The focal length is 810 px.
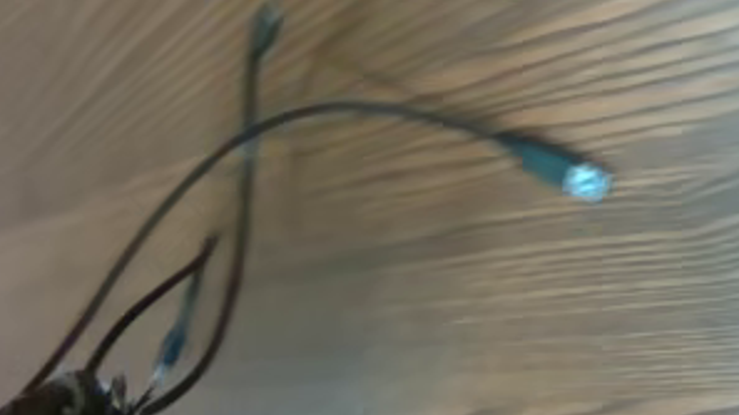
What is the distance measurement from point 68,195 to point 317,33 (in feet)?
0.902

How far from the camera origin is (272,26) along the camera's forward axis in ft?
1.319

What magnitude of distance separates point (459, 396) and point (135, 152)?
0.246m

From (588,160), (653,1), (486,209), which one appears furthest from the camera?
(486,209)

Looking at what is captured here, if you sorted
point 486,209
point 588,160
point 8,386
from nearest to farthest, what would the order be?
point 588,160
point 486,209
point 8,386

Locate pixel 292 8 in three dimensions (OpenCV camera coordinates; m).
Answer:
(-0.036, -0.095, 0.389)

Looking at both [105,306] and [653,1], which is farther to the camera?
[105,306]

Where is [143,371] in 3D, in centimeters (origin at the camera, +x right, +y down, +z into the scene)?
(-15.1, 11.1, 60.6)

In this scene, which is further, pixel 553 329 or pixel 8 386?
pixel 8 386

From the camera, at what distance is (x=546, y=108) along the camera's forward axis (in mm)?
318

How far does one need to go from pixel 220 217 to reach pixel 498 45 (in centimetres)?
22.3

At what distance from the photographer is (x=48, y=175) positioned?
1.944 ft

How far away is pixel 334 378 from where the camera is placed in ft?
1.546

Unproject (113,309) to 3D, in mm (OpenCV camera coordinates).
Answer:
(-171, 68, 601)

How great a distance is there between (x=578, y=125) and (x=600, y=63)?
28 millimetres

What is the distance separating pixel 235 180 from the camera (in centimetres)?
46.4

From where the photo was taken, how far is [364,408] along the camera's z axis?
465mm

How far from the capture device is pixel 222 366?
53.9 centimetres

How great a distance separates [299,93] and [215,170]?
0.294ft

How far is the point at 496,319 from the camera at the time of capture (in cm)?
37.7

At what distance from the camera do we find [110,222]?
22.14 inches

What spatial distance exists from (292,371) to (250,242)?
3.20 inches

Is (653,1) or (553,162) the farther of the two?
(553,162)
